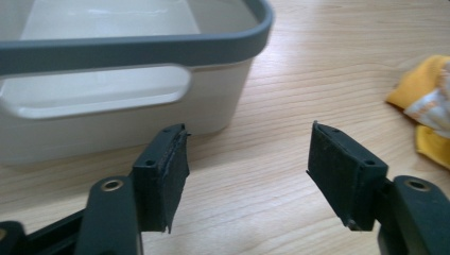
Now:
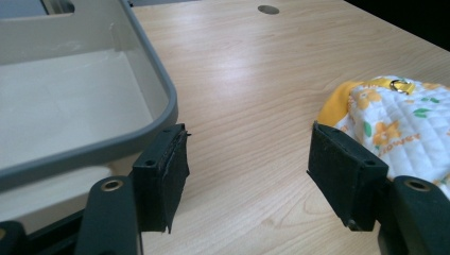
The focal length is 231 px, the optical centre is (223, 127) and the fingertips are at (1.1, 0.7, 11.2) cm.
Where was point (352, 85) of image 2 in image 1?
[446, 59]
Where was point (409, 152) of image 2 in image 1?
out of view
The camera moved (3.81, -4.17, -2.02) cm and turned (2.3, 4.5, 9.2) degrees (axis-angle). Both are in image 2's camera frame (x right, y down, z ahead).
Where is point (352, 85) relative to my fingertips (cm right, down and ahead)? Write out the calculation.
Same point in image 1: (446, 59)
Lens distortion: small
With the camera's turn undone = (446, 59) rotated by (-2.3, -4.5, -9.2) degrees = (399, 42)
Parallax in x = 399 − 352 = 47 px
Pixels from centre = 399 − 223 = 176 px
Depth = (focal length × move right − pixels from centre × move ahead) / parallax = (231 × 3.81 − 176 × (-2.02)) / 47 = (880.11 − (-355.52)) / 47 = 1235.63 / 47 = 26.3 cm
Right of the camera ≈ 14.8 cm
Down from the camera ≈ -4.8 cm
From the fingertips = (right, down, depth) − fingertips = (14.8, -4.8, 26.3) − (1.1, 0.7, 11.2) = (13.7, -5.5, 15.1) cm
Between the fingers? no
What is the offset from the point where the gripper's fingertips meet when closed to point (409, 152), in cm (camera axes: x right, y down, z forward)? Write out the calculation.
Same point in image 1: out of view, so can't triangulate
Depth by eye ≈ 17.5 cm
Right of the camera ≈ 14.2 cm
Down from the camera ≈ 2.0 cm
From the fingertips = (right, down, depth) − fingertips = (14.2, 2.0, 17.5) − (1.1, 0.7, 11.2) = (13.1, 1.3, 6.3) cm
Between the fingers? no
